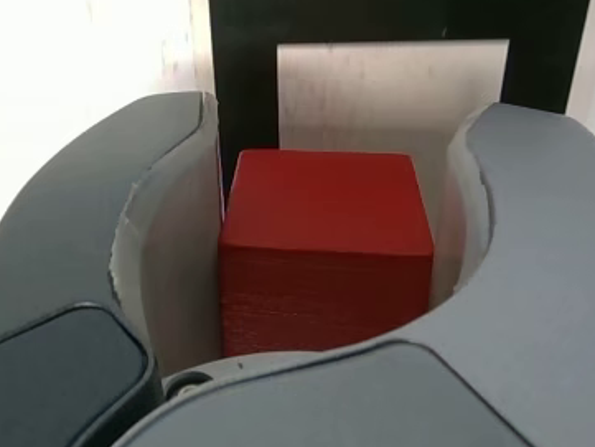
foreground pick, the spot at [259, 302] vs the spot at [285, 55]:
The spot at [259, 302]
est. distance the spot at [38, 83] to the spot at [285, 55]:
0.074 m
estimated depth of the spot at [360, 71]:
0.179 m
